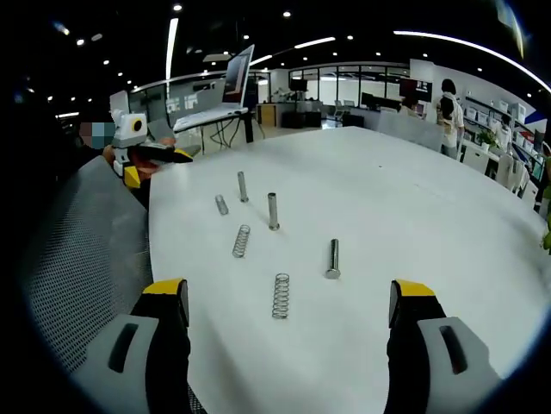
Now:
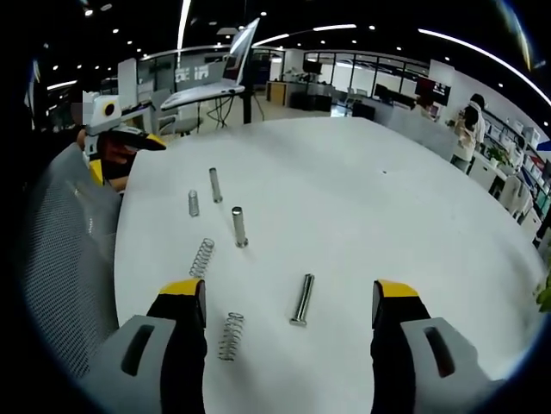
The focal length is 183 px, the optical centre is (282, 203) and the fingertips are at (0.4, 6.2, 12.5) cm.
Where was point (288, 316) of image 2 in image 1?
[324, 269]
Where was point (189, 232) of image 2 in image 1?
[222, 226]
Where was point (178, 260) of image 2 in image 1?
[218, 248]
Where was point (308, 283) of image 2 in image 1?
[334, 245]
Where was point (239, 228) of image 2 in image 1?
[273, 210]
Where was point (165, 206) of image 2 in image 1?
[195, 210]
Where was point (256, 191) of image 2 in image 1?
[279, 188]
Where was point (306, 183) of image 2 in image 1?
[317, 180]
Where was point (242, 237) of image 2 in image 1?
[274, 221]
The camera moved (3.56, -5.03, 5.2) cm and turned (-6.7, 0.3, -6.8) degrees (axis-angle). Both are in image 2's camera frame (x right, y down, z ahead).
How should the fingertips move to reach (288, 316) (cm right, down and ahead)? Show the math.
In image 1: (324, 269)
Lens distortion: too large to triangulate
Estimated depth ≈ 16.0 cm
Right of the camera ≈ 0.6 cm
Down from the camera ≈ 11.4 cm
Offset = (right, down, depth) − fingertips = (0.6, 11.4, 16.0) − (0.4, 6.2, 12.5) = (0.2, 5.2, 3.5) cm
Between the fingers? no
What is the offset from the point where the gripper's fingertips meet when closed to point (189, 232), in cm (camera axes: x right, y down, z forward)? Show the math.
In image 1: (222, 226)
Lens distortion: too large to triangulate
Estimated depth ≈ 23.4 cm
Right of the camera ≈ -13.2 cm
Down from the camera ≈ 4.1 cm
Offset = (right, down, depth) − fingertips = (-13.2, 4.1, 23.4) − (0.4, 6.2, 12.5) = (-13.6, -2.1, 10.9) cm
Between the fingers? no
